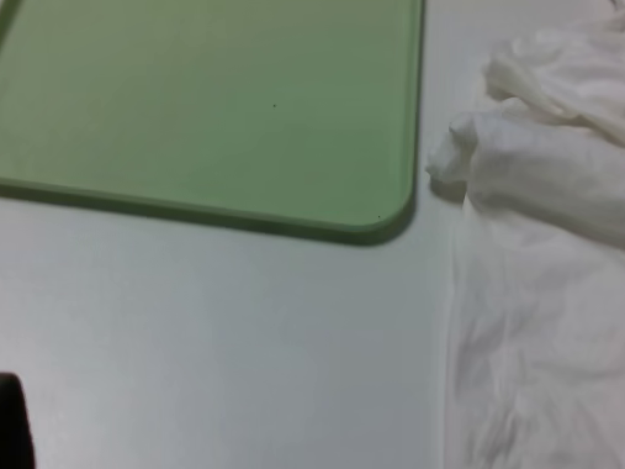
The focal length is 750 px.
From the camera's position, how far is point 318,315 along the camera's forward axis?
1.285 ft

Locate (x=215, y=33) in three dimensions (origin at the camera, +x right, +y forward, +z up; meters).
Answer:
(-0.063, 0.482, 0.129)

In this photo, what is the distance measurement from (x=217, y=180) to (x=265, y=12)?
0.138m

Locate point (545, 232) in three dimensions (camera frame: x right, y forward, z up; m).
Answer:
(0.132, 0.430, 0.001)

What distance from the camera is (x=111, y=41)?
1.547 ft

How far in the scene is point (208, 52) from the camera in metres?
0.474

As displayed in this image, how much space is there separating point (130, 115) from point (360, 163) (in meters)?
0.139

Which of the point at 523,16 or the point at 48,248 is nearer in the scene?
the point at 48,248

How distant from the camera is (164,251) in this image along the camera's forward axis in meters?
0.403

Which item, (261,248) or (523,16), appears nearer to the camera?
(261,248)

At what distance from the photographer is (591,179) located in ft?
1.311

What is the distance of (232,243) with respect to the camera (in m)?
0.409

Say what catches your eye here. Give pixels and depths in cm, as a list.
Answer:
- tray (207,83): 46.1 cm

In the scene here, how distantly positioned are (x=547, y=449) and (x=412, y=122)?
20.1 centimetres

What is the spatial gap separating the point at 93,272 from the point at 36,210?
0.167ft

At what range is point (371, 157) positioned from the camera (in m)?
0.443

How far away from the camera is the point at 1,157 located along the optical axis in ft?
1.387
